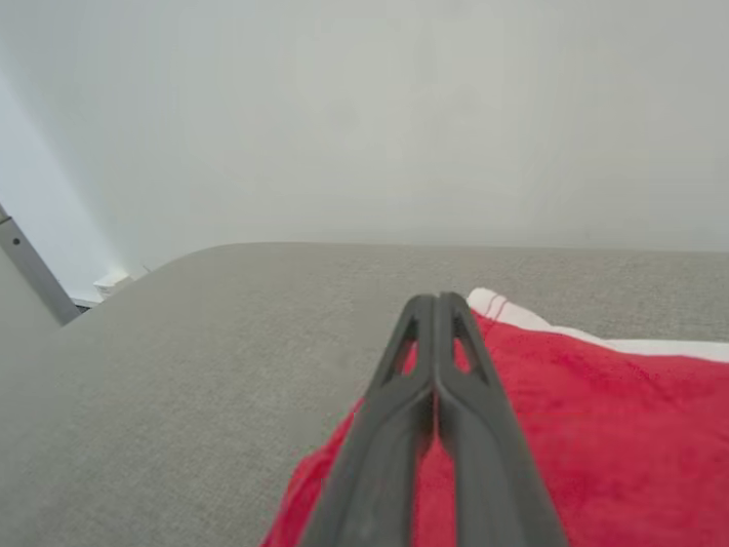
depth from camera for the point at (217, 137)
(Unit: centimeters) Round it. Write numbers in words.
seventy-six centimetres
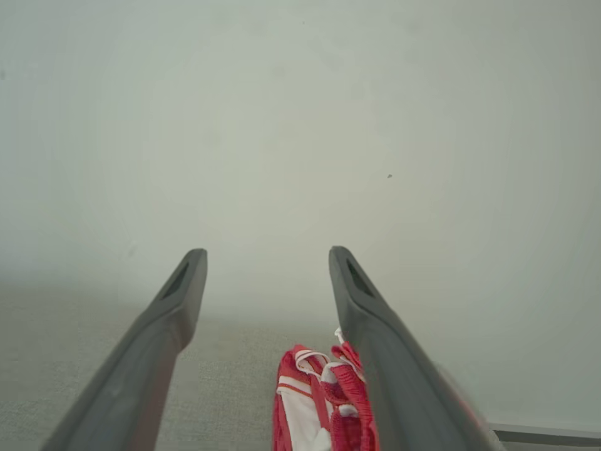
depth from camera for the point at (279, 394)
(Unit: centimeters) Round it. Write numbers in words.
twenty-eight centimetres
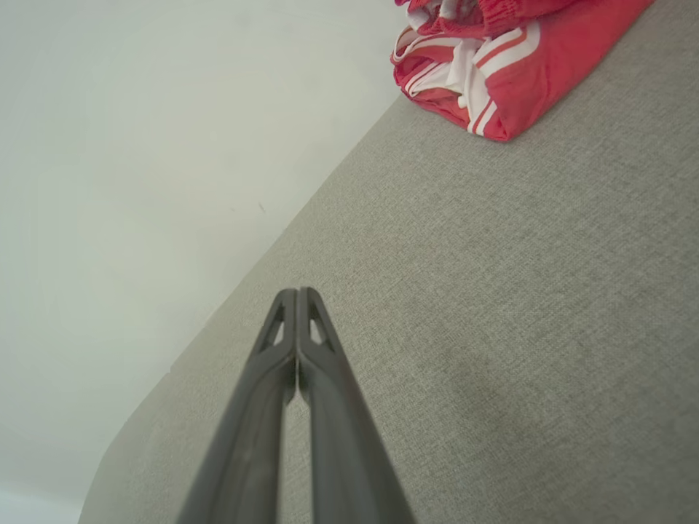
depth from camera for the point at (109, 81)
(Unit: centimeters) Round it. Write numbers in words.
forty-eight centimetres
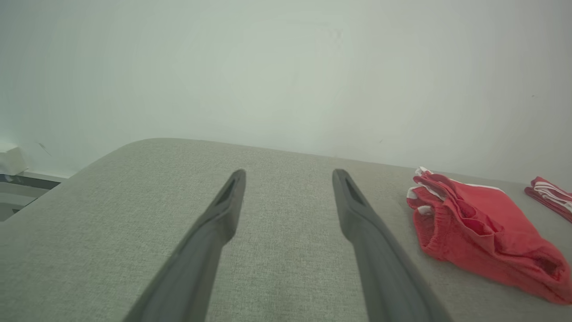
depth from camera for the point at (212, 18)
(Unit: centimeters) Round it. Write numbers in words.
fifty centimetres
